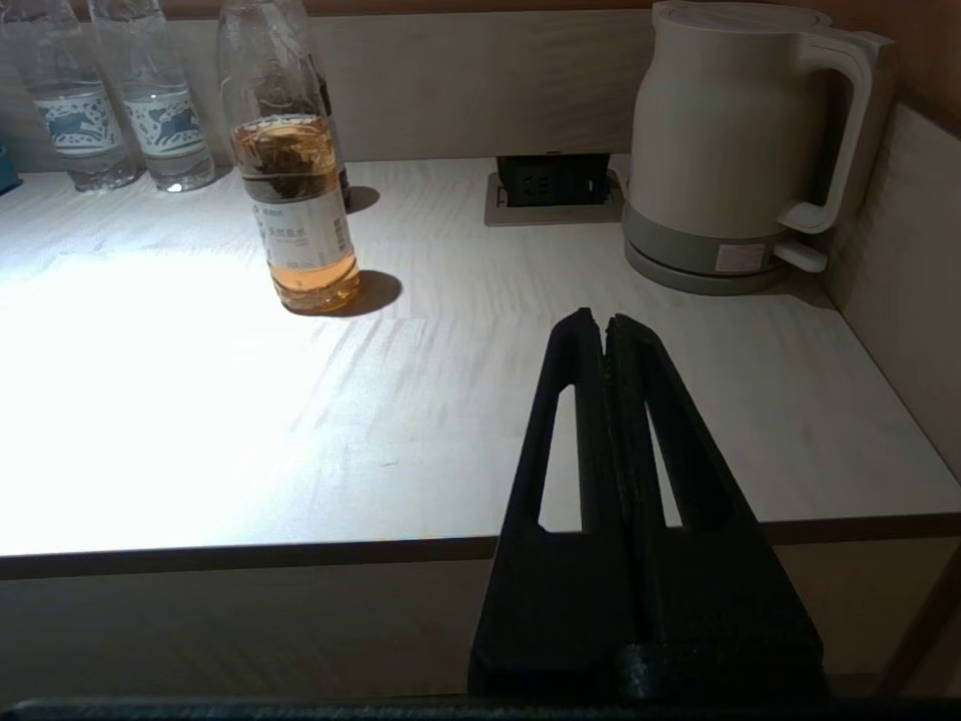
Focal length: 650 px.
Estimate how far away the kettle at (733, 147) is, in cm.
45.7
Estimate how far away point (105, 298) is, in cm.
51.0
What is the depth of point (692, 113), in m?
0.435
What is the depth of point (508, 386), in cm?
41.9
